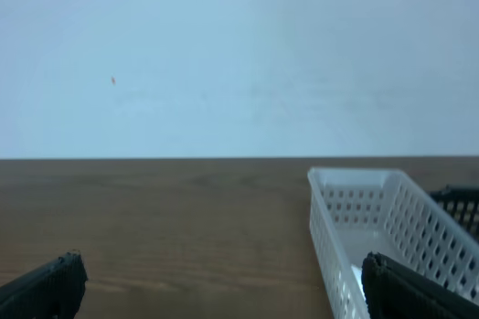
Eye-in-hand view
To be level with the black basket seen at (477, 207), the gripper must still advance 9.0 inches.
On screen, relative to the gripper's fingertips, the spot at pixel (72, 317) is lower.
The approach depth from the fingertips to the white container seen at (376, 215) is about 10.7 inches.
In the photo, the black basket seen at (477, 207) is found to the right of the gripper.
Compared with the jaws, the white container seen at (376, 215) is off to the right.
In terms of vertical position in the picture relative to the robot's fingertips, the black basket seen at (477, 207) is further up.
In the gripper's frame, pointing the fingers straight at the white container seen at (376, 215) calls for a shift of 8.6 inches right and 6.9 inches down.
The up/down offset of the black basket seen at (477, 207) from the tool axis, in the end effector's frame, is 5.2 inches down.
